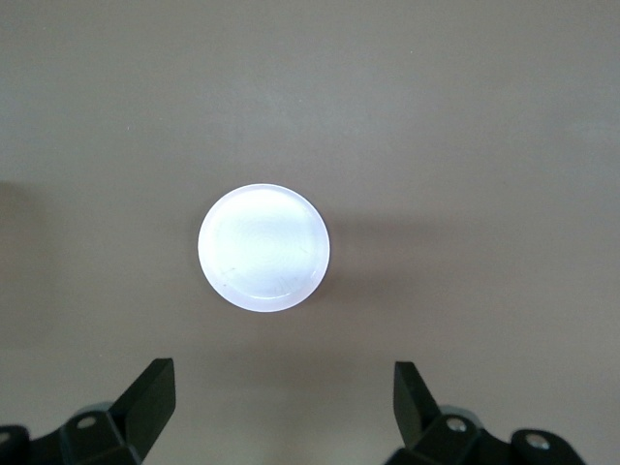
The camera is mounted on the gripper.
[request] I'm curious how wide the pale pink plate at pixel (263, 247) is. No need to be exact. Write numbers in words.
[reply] Eighteen centimetres
